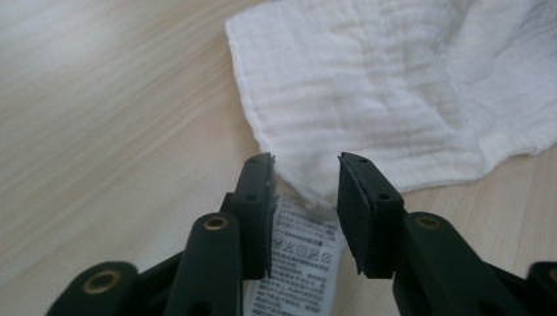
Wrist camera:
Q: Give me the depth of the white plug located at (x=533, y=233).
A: This photo doesn't show any white plug.
